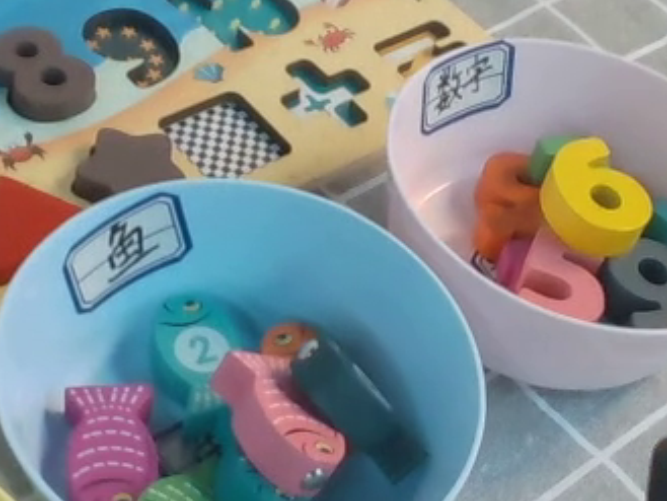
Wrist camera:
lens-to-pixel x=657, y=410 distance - 36.3 cm.
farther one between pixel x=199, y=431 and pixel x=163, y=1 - Pixel x=163, y=1.
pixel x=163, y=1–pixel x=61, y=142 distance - 8.3 cm.
